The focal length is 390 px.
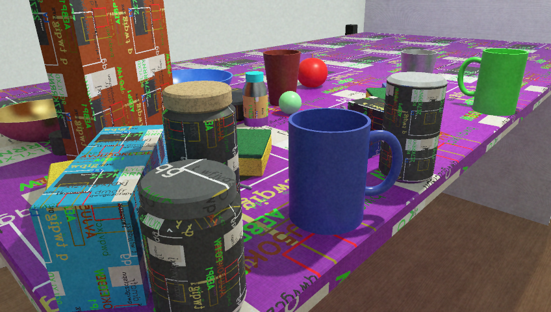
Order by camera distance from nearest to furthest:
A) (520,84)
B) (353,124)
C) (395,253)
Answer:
(353,124), (520,84), (395,253)

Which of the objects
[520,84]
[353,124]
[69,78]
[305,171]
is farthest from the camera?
[520,84]

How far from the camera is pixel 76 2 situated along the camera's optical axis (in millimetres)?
458

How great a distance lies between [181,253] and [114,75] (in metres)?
0.37

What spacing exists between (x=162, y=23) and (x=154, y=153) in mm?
354

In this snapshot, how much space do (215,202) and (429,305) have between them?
1336mm

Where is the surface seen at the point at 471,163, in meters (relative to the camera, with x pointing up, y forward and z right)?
(-0.011, 0.579, 0.289)

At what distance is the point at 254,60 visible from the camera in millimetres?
1311

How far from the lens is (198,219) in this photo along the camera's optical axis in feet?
0.78

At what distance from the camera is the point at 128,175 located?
295 mm

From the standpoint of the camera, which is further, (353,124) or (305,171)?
(353,124)

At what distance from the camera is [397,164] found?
1.270 feet

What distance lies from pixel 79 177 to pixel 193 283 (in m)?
0.12

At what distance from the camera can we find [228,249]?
25.5cm

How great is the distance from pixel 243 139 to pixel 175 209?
30.3 centimetres

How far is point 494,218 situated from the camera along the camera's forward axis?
6.073ft

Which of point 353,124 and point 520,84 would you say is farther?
point 520,84

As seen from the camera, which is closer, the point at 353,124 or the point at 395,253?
the point at 353,124

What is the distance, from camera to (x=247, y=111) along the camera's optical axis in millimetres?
667

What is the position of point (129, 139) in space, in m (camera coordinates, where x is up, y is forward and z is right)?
(0.016, 0.368, -0.137)

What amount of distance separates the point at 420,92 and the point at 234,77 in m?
0.71

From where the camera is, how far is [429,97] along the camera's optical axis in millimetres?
425

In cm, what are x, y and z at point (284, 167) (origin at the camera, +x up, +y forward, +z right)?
(-1.5, 51.9, 1.2)
